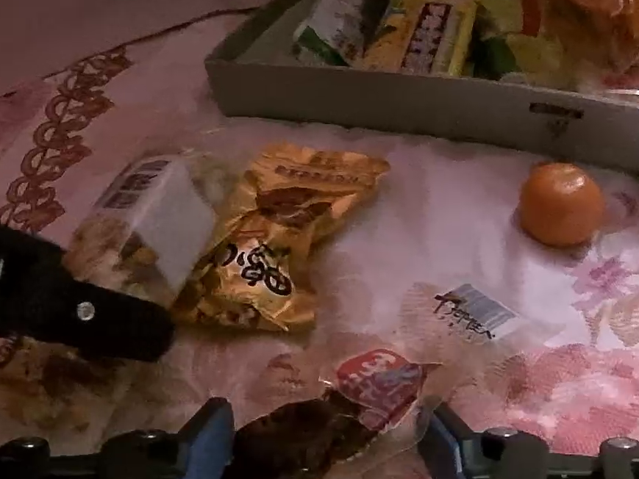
> From the camera's view, compared with the barcode, is the gold packet right or left?
left
> Across the image, toward the orange mandarin, which way does the gold packet need to go? Left or right?
right
> If someone slid the gold packet over to the barcode, would it travel up or down in the frame?
down
> In image coordinates, must the orange mandarin move up or down to reach the barcode?
down
